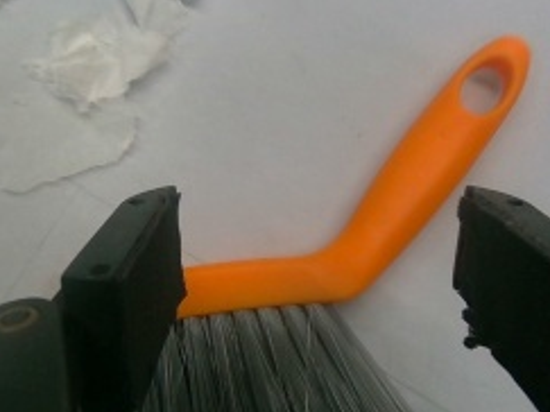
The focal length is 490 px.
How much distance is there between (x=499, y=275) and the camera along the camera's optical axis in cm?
8.6

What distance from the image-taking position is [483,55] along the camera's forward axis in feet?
0.574

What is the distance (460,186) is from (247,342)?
0.309 feet

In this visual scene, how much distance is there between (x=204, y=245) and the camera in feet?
0.588

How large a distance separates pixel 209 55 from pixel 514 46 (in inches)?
4.45

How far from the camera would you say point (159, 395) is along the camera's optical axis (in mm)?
153

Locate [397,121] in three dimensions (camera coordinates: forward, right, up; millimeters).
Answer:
(184, 46, 32)

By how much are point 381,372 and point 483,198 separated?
0.091 metres

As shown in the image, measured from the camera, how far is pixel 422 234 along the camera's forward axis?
0.578 ft

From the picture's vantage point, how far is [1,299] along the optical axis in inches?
7.04

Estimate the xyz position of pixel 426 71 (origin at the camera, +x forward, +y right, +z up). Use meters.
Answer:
(0.187, 0.058, 0.052)

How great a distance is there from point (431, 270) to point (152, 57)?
12.9 centimetres

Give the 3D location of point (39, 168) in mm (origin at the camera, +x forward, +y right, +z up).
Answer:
(186, -89, 14)

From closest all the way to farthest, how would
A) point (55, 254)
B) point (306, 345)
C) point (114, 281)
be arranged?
point (114, 281)
point (306, 345)
point (55, 254)

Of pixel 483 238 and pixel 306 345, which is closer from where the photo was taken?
pixel 483 238

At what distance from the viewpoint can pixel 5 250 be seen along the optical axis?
18.2 centimetres

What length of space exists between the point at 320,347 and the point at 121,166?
98 millimetres

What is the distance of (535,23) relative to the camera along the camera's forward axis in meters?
0.189

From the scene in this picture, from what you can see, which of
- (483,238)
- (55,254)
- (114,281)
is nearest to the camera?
(114,281)

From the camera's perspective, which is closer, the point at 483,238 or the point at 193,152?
the point at 483,238

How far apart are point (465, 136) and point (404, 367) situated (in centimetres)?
8.2

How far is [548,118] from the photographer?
182 mm
